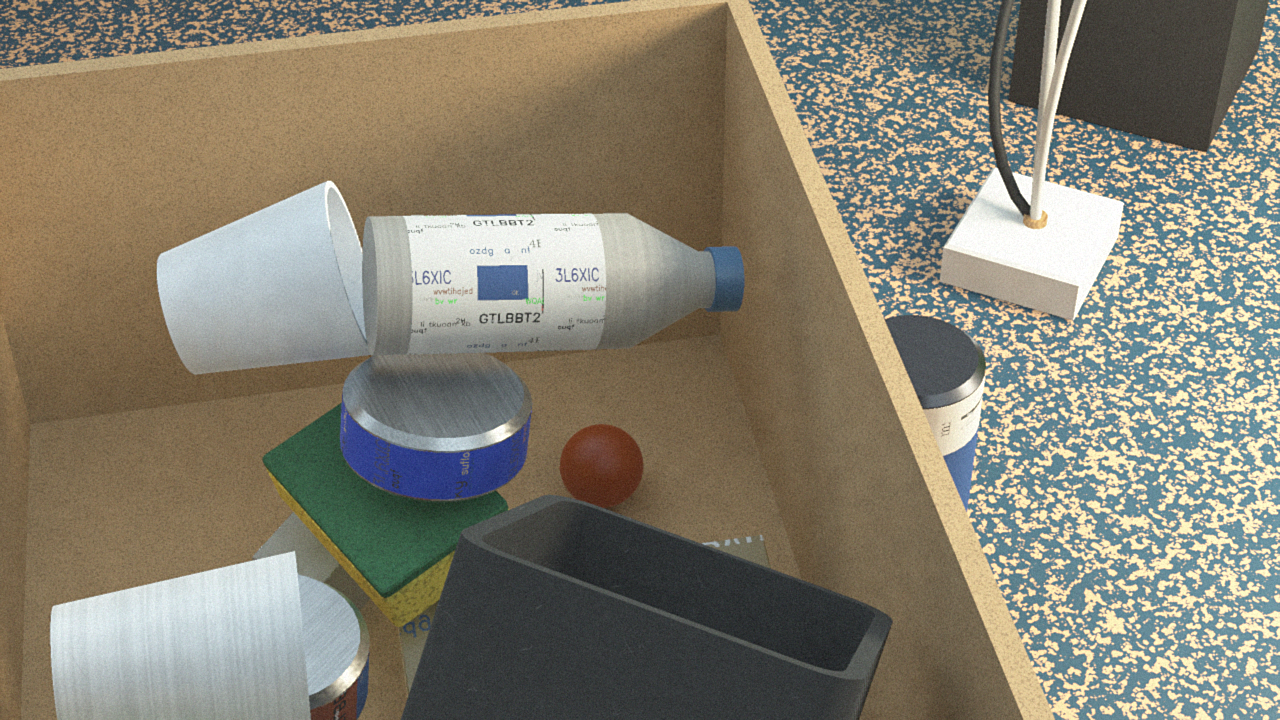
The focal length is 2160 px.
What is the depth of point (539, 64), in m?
1.072
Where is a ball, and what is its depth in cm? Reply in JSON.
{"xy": [601, 465], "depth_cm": 108.1}
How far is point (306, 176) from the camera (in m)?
1.089
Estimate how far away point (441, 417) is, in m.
0.948
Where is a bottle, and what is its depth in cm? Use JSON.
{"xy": [533, 282], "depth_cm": 94.2}
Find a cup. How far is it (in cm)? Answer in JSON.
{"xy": [186, 648], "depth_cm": 80.6}
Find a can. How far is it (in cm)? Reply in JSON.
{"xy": [435, 425], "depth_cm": 94.3}
